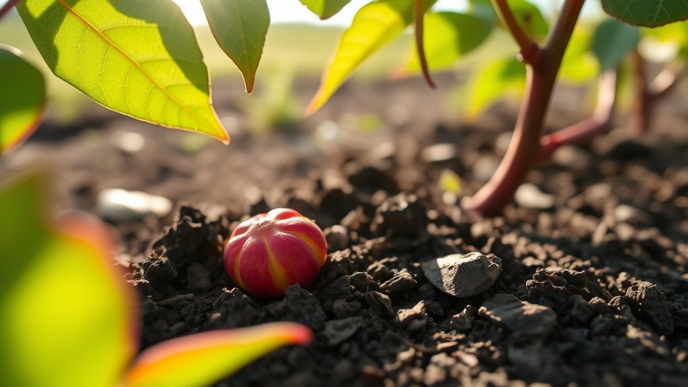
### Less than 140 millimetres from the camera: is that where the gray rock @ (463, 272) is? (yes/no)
no

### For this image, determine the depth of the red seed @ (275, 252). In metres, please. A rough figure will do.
~0.17 metres

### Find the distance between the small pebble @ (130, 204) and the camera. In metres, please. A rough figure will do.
~0.27 metres

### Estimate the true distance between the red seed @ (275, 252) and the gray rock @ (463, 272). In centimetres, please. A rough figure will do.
~4 centimetres

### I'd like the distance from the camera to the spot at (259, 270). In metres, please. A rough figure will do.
~0.17 metres

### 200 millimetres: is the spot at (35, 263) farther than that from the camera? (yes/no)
no

